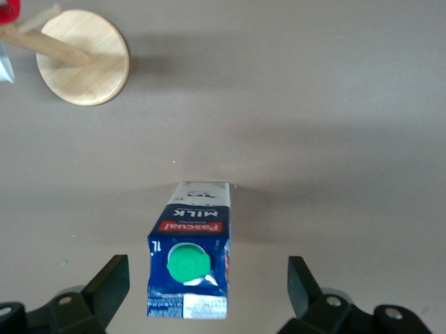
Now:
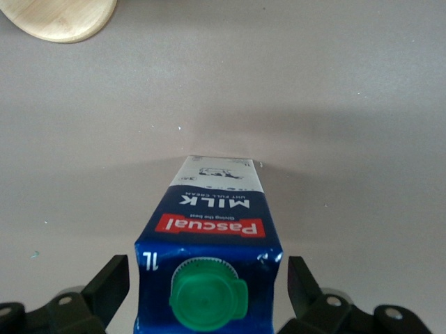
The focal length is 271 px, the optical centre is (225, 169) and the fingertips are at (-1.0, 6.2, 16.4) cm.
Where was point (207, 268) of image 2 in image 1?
[188, 249]
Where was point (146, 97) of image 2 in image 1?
[149, 140]
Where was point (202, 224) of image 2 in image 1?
[186, 226]
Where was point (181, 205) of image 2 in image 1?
[174, 216]
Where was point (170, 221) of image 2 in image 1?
[167, 225]
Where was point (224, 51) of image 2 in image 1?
[203, 106]
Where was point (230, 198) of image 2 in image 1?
[205, 211]
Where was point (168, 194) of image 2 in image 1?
[166, 209]
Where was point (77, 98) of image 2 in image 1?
[99, 142]
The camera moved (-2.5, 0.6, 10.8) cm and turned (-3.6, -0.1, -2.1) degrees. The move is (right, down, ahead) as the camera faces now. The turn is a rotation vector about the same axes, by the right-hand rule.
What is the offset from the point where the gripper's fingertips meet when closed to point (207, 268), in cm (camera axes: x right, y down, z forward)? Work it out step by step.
Same point in image 1: (188, 249)
Lens distortion: small
Corrected for the turn = (188, 249) rotated by (3.6, 0.1, 2.1) degrees = (187, 229)
Disparity in y = 229 - 268 = -39 px
Pixels from centre = 229 - 169 = 60 px
Depth = (focal length * move down - pixels from centre * move ahead) / disparity = (271 * 0.6 - 60 * 10.8) / (-39) = (162.6 - 648) / (-39) = -485.4 / (-39) = 12.4 cm
Right of the camera = (x - centre x) * depth / focal length = (207 - 225) * 12.4 / 271 = -0.8 cm
Down from the camera = (y - centre y) * depth / focal length = (268 - 169) * 12.4 / 271 = 4.5 cm
Offset = (right, down, depth) - fingertips = (-0.8, 4.5, 12.4) - (-1.0, 6.2, 16.4) = (0.2, -1.7, -4.0) cm
Between the fingers? no
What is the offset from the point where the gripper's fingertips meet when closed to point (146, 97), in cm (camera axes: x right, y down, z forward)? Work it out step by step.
Same point in image 1: (149, 140)
Lens distortion: small
Corrected for the turn = (149, 140) rotated by (3.6, 0.1, 2.1) degrees = (150, 120)
Disparity in y = 120 - 97 = 23 px
Pixels from centre = 120 - 169 = -49 px
Depth = (focal length * move down - pixels from centre * move ahead) / disparity = (271 * 0.6 - (-49) * 10.8) / 23 = (162.6 - (-529.2)) / 23 = 691.8 / 23 = 30.1 cm
Right of the camera = (x - centre x) * depth / focal length = (146 - 225) * 30.1 / 271 = -8.8 cm
Down from the camera = (y - centre y) * depth / focal length = (97 - 169) * 30.1 / 271 = -8.0 cm
Offset = (right, down, depth) - fingertips = (-8.8, -8.0, 30.1) - (-1.0, 6.2, 16.4) = (-7.8, -14.2, 13.7) cm
Between the fingers? no
